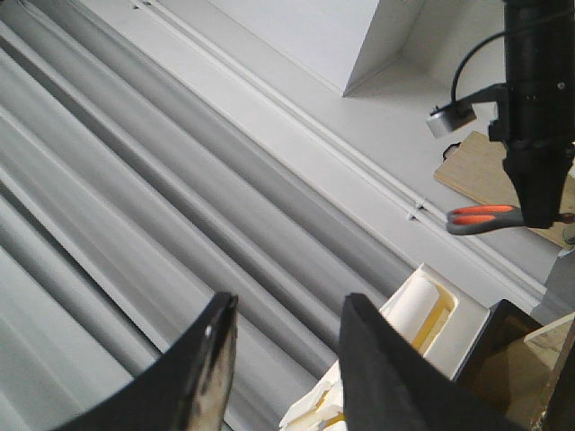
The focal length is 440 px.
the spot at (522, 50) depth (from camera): 1.3 feet
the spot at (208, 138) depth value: 4.2 feet
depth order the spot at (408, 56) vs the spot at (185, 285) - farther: The spot at (408, 56)
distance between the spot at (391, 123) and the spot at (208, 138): 1.8 feet
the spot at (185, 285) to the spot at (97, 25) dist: 3.2 feet
